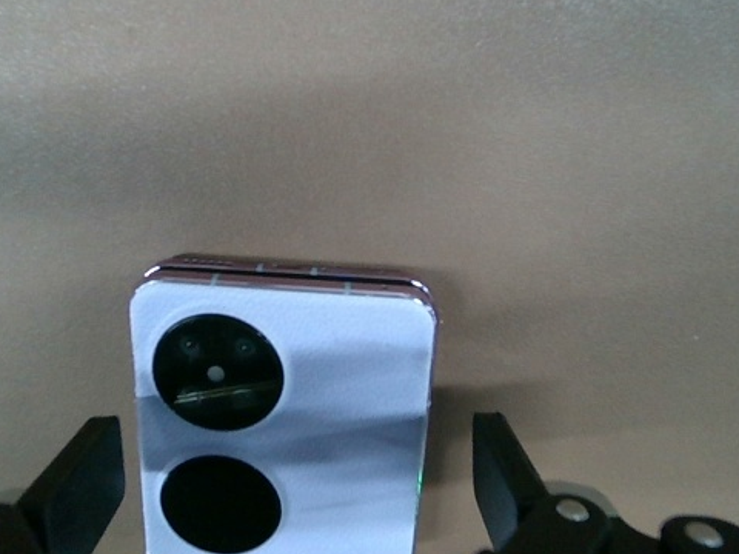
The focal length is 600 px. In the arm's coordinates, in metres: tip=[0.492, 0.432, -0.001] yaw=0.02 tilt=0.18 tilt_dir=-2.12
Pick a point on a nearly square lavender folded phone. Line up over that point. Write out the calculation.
Nearly square lavender folded phone: pixel (280, 430)
Going straight down, the gripper lands at: (298, 425)
Gap right in the image: about -0.002 m
Gap up in the image: about 0.010 m
Image right, in the arm's axes = (cos(yaw), sin(yaw)) = (cos(0.02), sin(0.02)) = (1.000, 0.020)
Image up, in the arm's axes = (-sin(yaw), cos(yaw)) = (-0.020, 1.000)
Move = gap right * image right + gap up * image up = -0.002 * (1.000, 0.020) + 0.010 * (-0.020, 1.000) = (-0.002, 0.010) m
Target = tip + move = (0.492, 0.432) + (-0.002, 0.010) = (0.490, 0.442) m
Distance to move = sqrt((-0.002)^2 + 0.010^2) = 0.010 m
Lined up before the move (within 0.02 m)? 0.010 < 0.02, so yes
